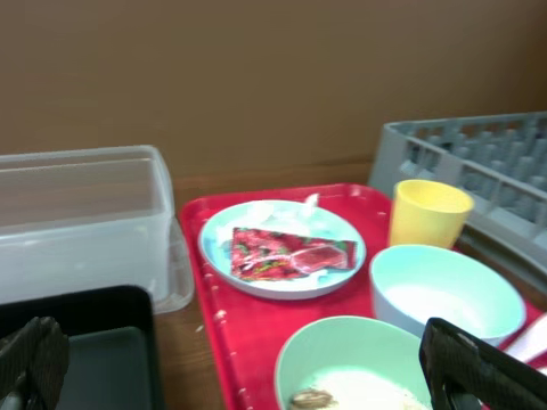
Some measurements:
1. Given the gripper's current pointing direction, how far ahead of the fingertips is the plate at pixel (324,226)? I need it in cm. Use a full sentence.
The gripper's remaining advance to be level with the plate at pixel (324,226) is 33.9 cm.
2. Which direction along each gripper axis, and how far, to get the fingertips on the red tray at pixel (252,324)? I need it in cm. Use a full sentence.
The TCP reaches the red tray at pixel (252,324) after a tool-frame translation of 0.7 cm to the right, 17.0 cm down and 18.2 cm forward.
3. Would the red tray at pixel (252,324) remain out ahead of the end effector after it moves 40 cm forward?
no
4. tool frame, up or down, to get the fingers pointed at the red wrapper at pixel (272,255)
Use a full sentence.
In the gripper's frame, pointing straight at the red wrapper at pixel (272,255) requires the gripper to move down.
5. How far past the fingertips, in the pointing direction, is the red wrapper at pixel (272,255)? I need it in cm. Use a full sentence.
Ignoring sideways offset, the red wrapper at pixel (272,255) is ahead of the fingertips along the gripper's axis by 24.9 cm.
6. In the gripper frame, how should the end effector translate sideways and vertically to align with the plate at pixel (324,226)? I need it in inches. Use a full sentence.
To center the plate at pixel (324,226) on the tool axis, the gripper moves 3.9 in to the right and 6.1 in down.
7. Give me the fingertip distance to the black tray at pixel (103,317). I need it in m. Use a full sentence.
From the fingertips, the distance to the black tray at pixel (103,317) comes to 0.258 m.
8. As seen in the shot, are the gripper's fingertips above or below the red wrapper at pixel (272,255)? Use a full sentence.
The gripper's fingertips appear below the red wrapper at pixel (272,255) in the shot.
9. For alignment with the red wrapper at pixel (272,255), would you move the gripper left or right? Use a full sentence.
The red wrapper at pixel (272,255) lies to the gripper's right.
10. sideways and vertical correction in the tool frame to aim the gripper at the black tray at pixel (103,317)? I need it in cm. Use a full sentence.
Aligning the claw with the black tray at pixel (103,317) in gripper coordinates takes 12.1 cm to the left and 15.2 cm down.
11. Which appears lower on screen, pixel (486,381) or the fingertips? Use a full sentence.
In the image, pixel (486,381) appears lower than the fingertips.
